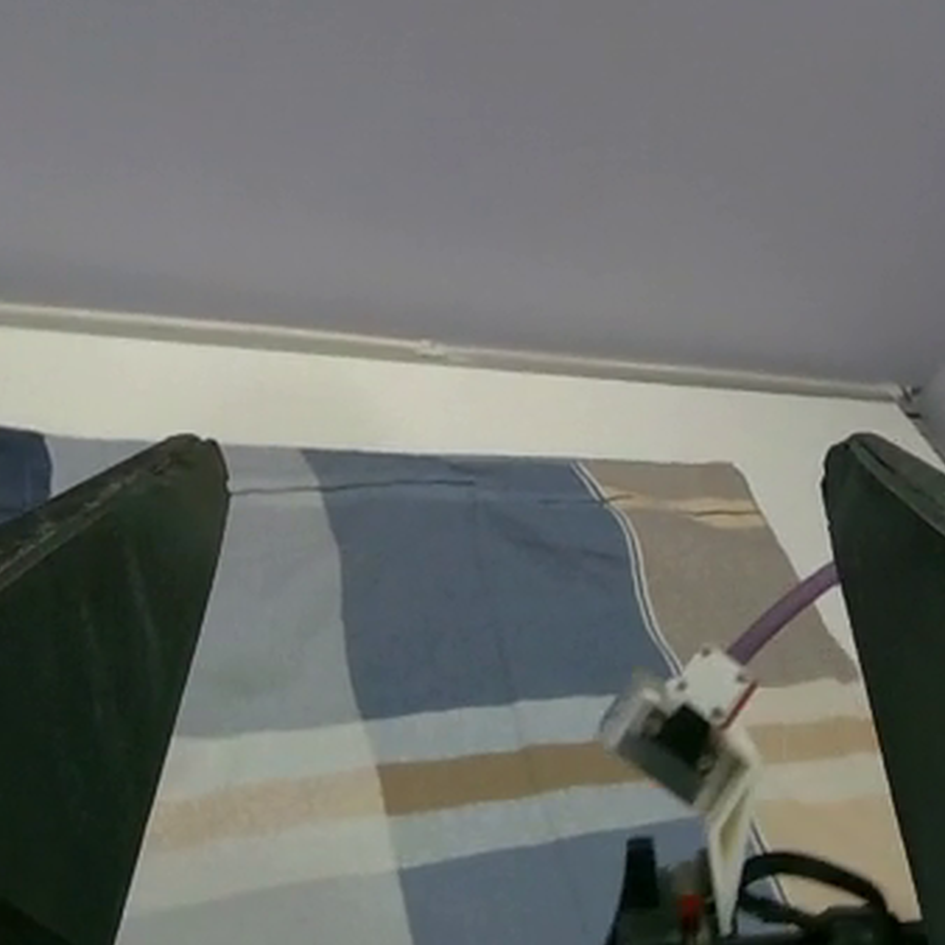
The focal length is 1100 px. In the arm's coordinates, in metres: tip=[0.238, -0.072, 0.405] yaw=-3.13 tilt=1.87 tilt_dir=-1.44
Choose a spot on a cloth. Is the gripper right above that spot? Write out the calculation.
Cloth: pixel (395, 798)
Where the gripper would land: below the picture
Gap right in the picture: about 0.074 m
Gap up in the picture: about 0.209 m
Picture right, in the arm's axes = (cos(yaw), sin(yaw)) = (cos(-3.13), sin(-3.13)) = (-1.000, -0.012)
Picture up, in the arm's axes = (-sin(yaw), cos(yaw)) = (0.012, -1.000)
Move = gap right * picture right + gap up * picture up = 0.074 * (-1.000, -0.012) + 0.209 * (0.012, -1.000) = (-0.071, -0.210) m
New position = tip + move = (0.238, -0.072) + (-0.071, -0.210) = (0.167, -0.282) m
Length of the move = sqrt((-0.071)^2 + (-0.210)^2) = 0.222 m
Lined up (within 0.02 m)? 0.222 >= 0.02, so no
